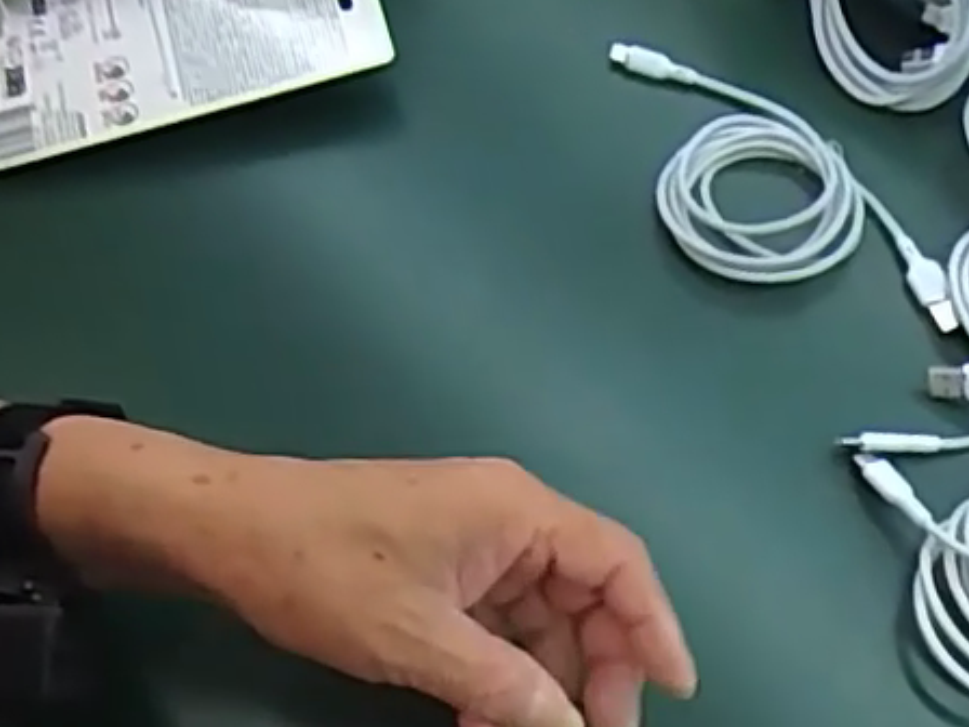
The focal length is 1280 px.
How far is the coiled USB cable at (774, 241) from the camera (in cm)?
55.9
